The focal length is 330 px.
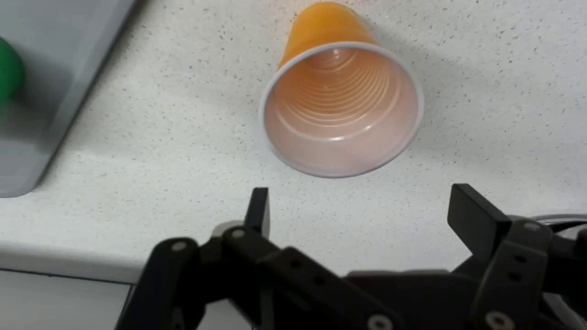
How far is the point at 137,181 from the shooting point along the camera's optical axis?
0.39 meters

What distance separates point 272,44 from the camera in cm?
28.0

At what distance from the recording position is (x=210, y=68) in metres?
0.29

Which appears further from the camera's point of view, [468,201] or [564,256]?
[468,201]

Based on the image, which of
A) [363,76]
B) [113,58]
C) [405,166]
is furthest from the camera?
[405,166]

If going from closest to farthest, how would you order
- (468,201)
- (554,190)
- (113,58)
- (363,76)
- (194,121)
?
(468,201), (363,76), (113,58), (194,121), (554,190)

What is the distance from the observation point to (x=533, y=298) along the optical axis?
0.07 meters

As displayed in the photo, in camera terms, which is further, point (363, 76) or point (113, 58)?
point (113, 58)

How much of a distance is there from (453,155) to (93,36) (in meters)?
0.36

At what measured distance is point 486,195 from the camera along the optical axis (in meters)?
0.41

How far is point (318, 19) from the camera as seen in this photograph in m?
0.22

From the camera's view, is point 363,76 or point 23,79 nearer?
point 363,76

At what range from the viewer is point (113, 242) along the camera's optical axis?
1.538ft

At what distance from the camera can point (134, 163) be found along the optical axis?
369 mm

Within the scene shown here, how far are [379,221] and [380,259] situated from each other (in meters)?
0.10

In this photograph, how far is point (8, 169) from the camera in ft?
1.20

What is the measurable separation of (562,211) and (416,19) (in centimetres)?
35.3

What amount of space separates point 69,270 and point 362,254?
1.471 feet

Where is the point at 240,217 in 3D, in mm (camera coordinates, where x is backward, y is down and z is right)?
(-435, 73, -72)

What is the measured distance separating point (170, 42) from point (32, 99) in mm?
148

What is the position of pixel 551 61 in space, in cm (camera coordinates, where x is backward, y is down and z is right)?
(-29.4, -8.8, 22.4)

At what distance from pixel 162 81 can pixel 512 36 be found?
303 mm

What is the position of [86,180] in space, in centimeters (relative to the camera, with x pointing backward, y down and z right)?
(-38.5, 2.3, -24.1)
